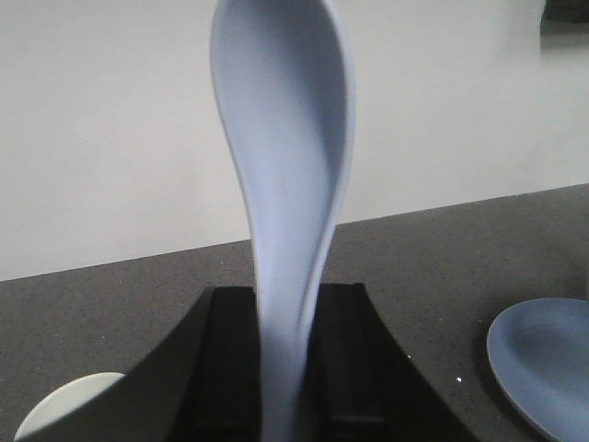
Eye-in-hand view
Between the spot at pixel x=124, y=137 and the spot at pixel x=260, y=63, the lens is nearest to the spot at pixel x=260, y=63.
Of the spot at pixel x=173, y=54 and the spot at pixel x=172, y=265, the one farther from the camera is the spot at pixel x=172, y=265.
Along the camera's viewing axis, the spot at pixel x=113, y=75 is 57.7 cm out.
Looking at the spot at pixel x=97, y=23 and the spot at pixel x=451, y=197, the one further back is the spot at pixel x=451, y=197.
